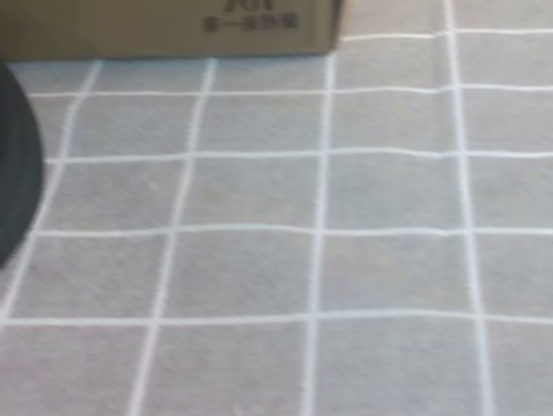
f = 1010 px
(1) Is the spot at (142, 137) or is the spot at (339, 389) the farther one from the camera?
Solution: spot at (142, 137)
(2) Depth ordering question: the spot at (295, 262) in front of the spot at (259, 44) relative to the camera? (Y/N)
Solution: Y
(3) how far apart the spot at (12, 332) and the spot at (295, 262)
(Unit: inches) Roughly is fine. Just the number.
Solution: 3
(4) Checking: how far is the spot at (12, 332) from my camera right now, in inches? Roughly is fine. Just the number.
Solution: 12
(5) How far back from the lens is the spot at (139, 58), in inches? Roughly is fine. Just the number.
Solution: 16
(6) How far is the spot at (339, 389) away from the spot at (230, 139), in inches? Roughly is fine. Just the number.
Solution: 5
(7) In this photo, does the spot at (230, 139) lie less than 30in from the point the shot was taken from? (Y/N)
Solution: Y
